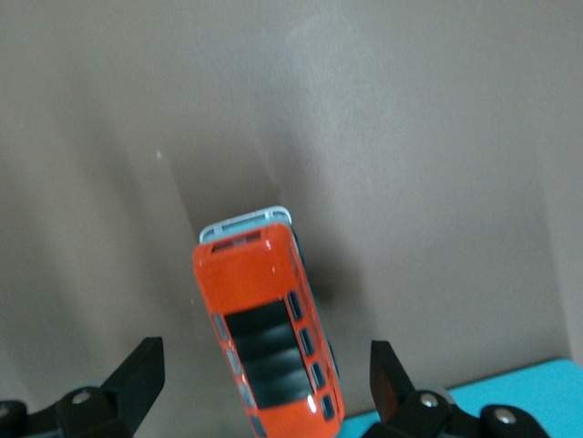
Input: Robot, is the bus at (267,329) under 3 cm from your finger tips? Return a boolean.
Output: True
